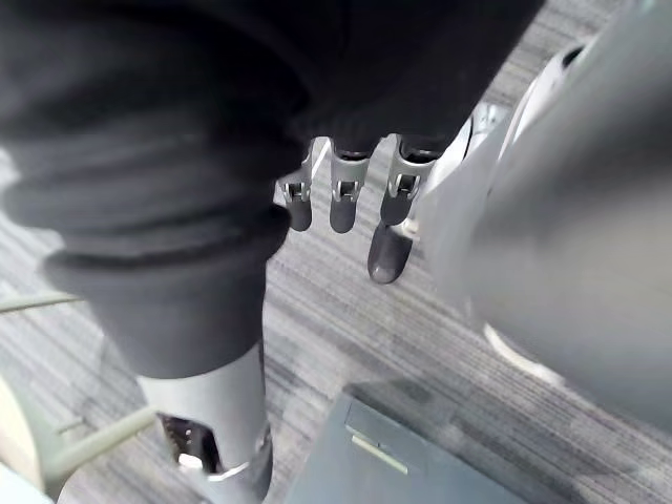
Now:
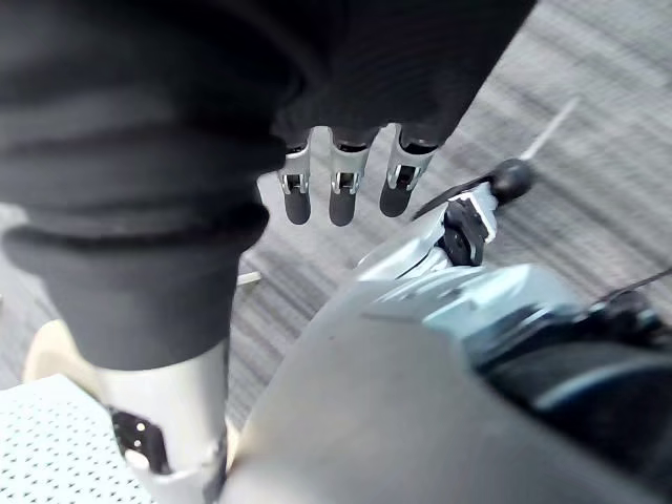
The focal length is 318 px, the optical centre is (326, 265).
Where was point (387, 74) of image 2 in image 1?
on the gripper
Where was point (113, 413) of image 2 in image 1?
on the gripper
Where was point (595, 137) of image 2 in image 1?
hidden
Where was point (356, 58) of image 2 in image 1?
on the gripper
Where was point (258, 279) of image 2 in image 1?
hidden
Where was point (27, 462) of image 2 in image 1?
out of view
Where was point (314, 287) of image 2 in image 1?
hidden
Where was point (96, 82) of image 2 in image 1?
on the gripper
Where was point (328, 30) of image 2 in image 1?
on the gripper
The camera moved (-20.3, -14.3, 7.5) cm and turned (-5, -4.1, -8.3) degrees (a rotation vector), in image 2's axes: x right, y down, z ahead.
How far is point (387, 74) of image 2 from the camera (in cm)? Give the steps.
Same point in image 1: it moves with the camera, so can't triangulate
Estimated depth ~ 6.6 cm
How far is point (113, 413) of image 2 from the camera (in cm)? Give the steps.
Same point in image 1: it moves with the camera, so can't triangulate
Estimated depth ~ 6.6 cm
